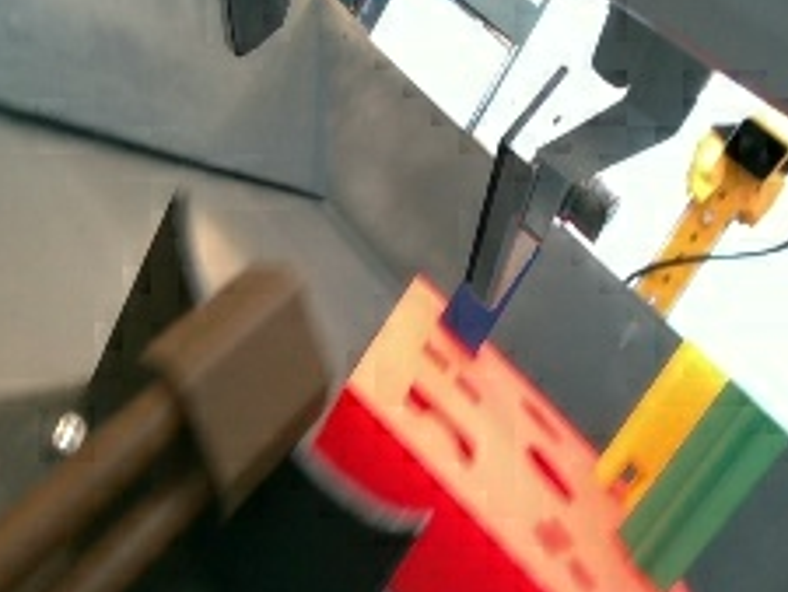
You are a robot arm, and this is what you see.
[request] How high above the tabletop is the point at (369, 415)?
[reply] Its height is 3.9 cm.
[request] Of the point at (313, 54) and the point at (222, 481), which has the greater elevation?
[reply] The point at (313, 54) is higher.
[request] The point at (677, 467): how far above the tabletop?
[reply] Its height is 8.8 cm.
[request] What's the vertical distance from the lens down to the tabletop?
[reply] It's 13.9 cm up.
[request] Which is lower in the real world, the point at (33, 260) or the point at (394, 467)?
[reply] The point at (33, 260) is lower.
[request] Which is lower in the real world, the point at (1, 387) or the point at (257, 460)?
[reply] The point at (1, 387) is lower.
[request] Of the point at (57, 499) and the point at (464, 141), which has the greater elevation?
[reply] It's the point at (464, 141).
